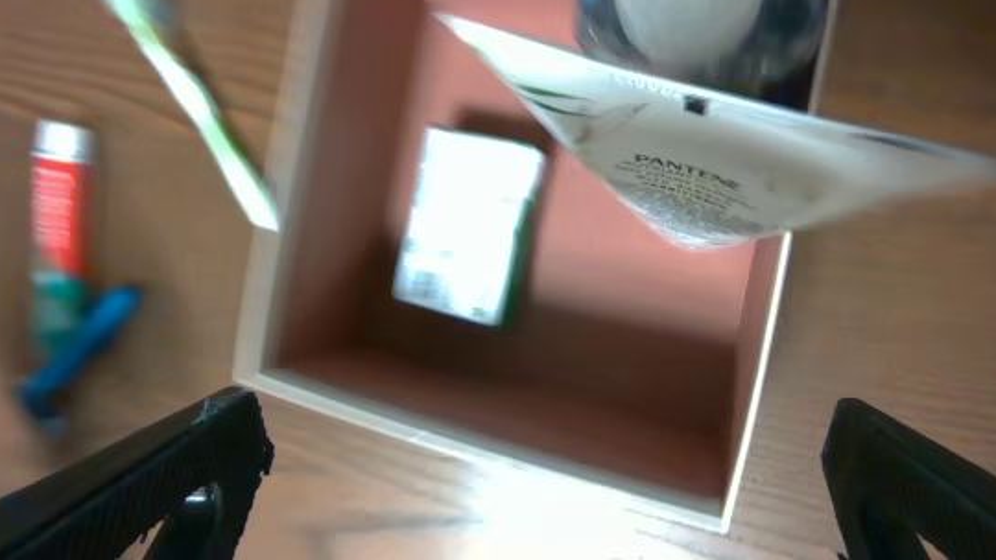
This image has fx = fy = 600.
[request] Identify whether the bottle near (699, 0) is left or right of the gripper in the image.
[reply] right
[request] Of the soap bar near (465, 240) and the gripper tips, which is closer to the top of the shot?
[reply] the soap bar near (465, 240)
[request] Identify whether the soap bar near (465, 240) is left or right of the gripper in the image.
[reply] left
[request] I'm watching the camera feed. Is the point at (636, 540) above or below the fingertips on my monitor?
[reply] below
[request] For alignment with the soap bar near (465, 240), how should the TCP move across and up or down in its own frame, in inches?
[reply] left by 1.4 inches; down by 2.1 inches
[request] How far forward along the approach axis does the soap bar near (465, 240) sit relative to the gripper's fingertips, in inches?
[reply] ~7.2 inches
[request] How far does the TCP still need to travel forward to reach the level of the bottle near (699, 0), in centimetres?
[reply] ~8.2 centimetres
